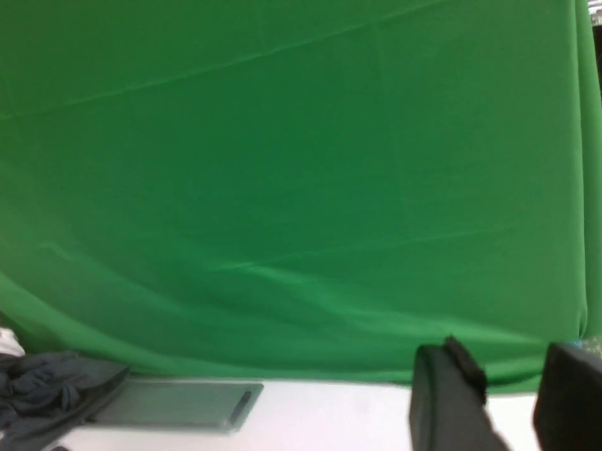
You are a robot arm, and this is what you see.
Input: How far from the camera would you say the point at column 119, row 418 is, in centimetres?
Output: The depth is 75 centimetres.
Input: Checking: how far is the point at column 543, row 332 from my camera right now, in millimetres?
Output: 679 millimetres, roughly.
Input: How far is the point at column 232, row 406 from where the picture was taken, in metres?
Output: Estimated at 0.74 metres.
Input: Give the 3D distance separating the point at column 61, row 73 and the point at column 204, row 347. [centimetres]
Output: Around 43 centimetres.
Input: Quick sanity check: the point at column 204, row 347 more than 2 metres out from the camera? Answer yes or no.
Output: no
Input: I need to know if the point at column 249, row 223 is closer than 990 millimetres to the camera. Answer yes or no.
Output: yes
